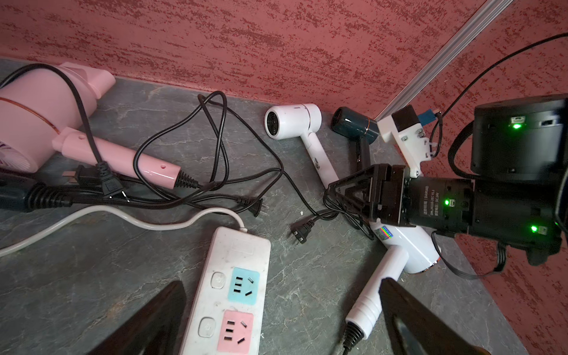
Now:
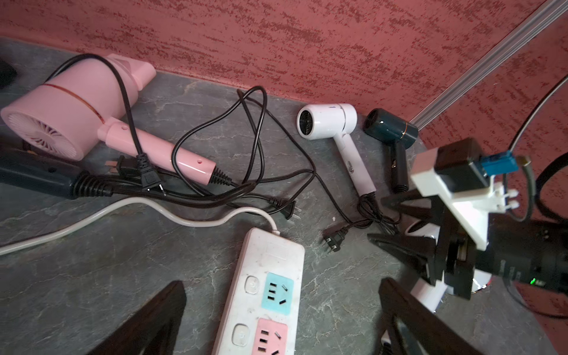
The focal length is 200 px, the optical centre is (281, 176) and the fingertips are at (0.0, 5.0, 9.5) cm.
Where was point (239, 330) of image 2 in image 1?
[205, 322]
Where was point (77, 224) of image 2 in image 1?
[34, 236]
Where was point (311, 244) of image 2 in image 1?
[279, 238]
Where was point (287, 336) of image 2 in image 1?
[253, 324]
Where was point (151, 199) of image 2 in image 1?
[114, 206]
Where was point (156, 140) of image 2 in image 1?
[116, 148]
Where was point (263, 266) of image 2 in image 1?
[230, 262]
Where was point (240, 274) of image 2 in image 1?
[206, 271]
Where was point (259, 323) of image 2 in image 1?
[225, 314]
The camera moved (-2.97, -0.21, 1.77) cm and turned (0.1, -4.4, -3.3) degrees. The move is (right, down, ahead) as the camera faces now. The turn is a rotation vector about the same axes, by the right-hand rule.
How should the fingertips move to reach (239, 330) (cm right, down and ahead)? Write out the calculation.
Match in image 1: (205, 322)
Lens distortion: small
Corrected for the turn = (205, 322) rotated by (-0.1, 4.4, 3.3) degrees = (214, 315)
Disparity in x = 214 - 239 = -25 px
Pixels from centre = 214 - 281 = -67 px
Depth = (focal length * move right - pixels from centre * move ahead) / disparity = (200 * (-2.97) - (-67) * 1.77) / (-25) = (-594 - (-118.59)) / (-25) = -475.41 / (-25) = 19.0 cm
Right of the camera ≈ -4.0 cm
Down from the camera ≈ 13.7 cm
From the fingertips = (right, down, depth) - fingertips = (-4.0, 13.7, 19.0) - (0.0, 5.0, 9.5) = (-4.0, 8.7, 9.5) cm
Between the fingers? no
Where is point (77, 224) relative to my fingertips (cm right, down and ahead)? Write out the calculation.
Match in image 1: (34, 236)
Lens distortion: small
Corrected for the turn = (34, 236) rotated by (-0.1, 4.4, 3.3) degrees = (67, 219)
Disparity in x = 67 - 77 = -10 px
Pixels from centre = 67 - 281 = -214 px
Depth = (focal length * move right - pixels from centre * move ahead) / disparity = (200 * (-2.97) - (-214) * 1.77) / (-10) = (-594 - (-378.78)) / (-10) = -215.22 / (-10) = 21.5 cm
Right of the camera ≈ -22.1 cm
Down from the camera ≈ 4.9 cm
From the fingertips = (right, down, depth) - fingertips = (-22.1, 4.9, 21.5) - (0.0, 5.0, 9.5) = (-22.1, -0.1, 12.0) cm
Between the fingers? no
